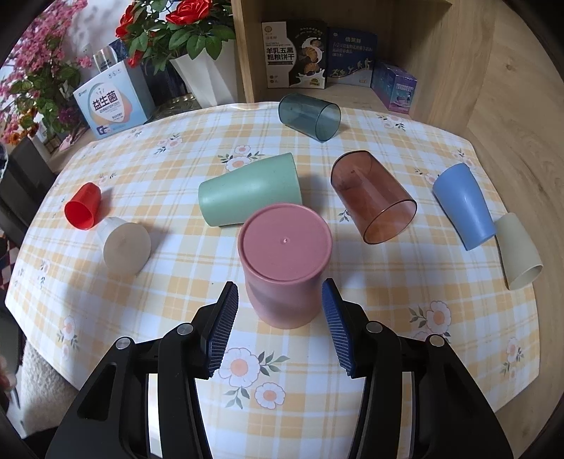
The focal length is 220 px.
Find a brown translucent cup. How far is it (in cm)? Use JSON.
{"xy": [380, 209], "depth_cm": 18.2}
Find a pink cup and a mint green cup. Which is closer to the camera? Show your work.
Pink cup: pixel (284, 244), depth ≈ 12.0 cm
Mint green cup: pixel (228, 198), depth ≈ 21.3 cm
Comparison: 12.0 < 21.3
Answer: pink cup
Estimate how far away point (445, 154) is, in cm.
32.9
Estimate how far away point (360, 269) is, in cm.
21.6
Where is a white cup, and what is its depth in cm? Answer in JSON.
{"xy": [124, 241], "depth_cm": 19.7}
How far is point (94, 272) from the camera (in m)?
0.227
